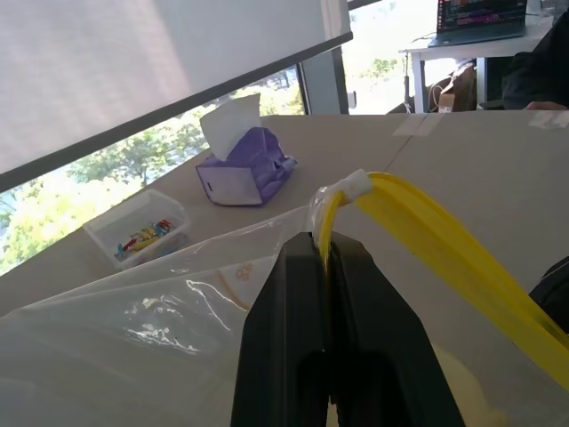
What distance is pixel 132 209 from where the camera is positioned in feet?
1.565

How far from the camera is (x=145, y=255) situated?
0.407 metres

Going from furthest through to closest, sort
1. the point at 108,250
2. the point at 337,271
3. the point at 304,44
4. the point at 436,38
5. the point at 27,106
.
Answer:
the point at 436,38 > the point at 304,44 > the point at 27,106 > the point at 108,250 > the point at 337,271

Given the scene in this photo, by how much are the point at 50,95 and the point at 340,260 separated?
2.495ft

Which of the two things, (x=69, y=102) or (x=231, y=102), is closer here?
(x=231, y=102)

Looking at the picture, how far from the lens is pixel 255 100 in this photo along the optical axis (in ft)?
1.648

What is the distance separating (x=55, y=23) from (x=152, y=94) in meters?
0.210

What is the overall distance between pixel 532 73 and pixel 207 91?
795mm

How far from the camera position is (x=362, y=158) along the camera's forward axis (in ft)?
1.711

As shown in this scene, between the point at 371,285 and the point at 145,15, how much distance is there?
0.856 meters

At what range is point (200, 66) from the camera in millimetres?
850

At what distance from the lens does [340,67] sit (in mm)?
1394

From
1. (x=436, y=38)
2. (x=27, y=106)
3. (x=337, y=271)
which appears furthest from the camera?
(x=436, y=38)

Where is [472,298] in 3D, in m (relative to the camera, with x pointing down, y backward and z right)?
(0.024, -0.100, 0.055)

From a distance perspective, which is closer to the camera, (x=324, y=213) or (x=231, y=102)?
(x=324, y=213)

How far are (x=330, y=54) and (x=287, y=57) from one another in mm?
368

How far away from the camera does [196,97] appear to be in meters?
0.850

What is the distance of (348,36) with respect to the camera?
4.305 feet

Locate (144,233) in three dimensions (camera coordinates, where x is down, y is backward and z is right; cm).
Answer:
(2.3, -45.4, -17.6)

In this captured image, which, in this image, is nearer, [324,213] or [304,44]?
[324,213]

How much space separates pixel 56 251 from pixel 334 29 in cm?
114.4

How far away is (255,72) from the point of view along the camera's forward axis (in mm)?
966

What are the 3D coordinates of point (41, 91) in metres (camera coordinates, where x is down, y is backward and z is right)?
(-0.230, -0.638, -0.439)
